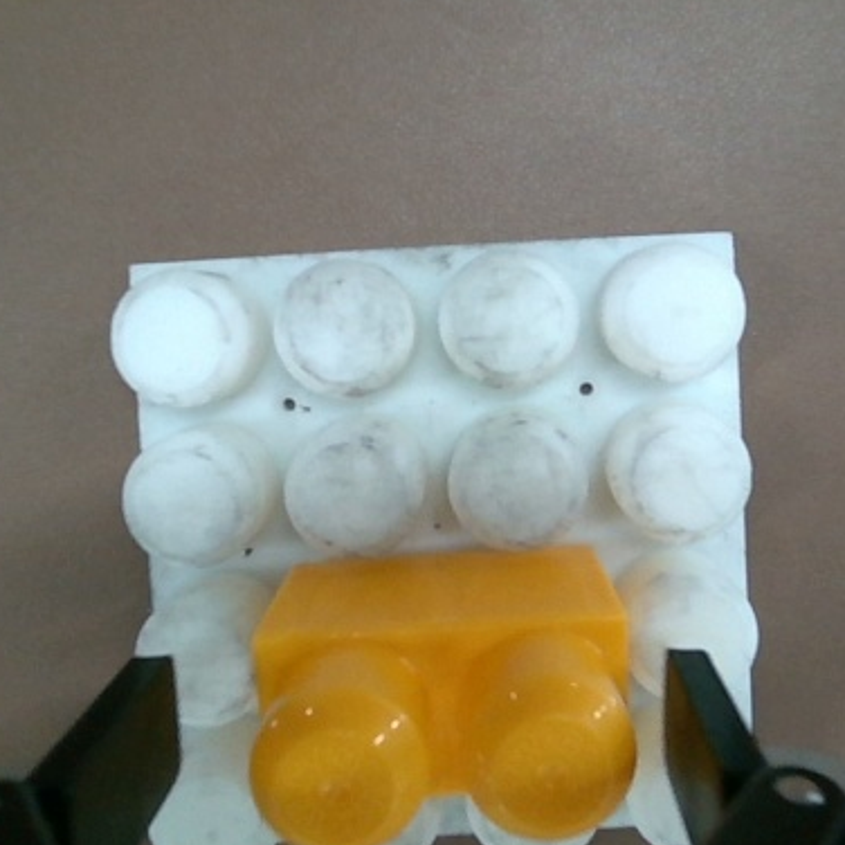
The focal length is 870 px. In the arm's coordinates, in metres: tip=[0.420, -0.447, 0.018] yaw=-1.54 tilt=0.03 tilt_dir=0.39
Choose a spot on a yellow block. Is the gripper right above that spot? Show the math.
Yellow block: pixel (439, 697)
Spot straight below the gripper: (424, 673)
Offset right in the picture ≈ 0.004 m
Offset up in the picture ≈ 0.004 m
Picture right, in the arm's axes = (cos(yaw), sin(yaw)) = (cos(-1.54), sin(-1.54)) = (0.031, -1.000)
Picture up, in the arm's axes = (-sin(yaw), cos(yaw)) = (1.000, 0.031)
Move = offset right × picture right + offset up × picture up = 0.004 × (0.031, -1.000) + 0.004 × (1.000, 0.031) = (0.004, -0.004) m
New position = tip + move = (0.420, -0.447) + (0.004, -0.004) = (0.424, -0.451) m
Length of the move = √(0.004² + (-0.004)²) = 0.006 m
Lined up (within 0.02 m)? 0.006 < 0.02, so yes
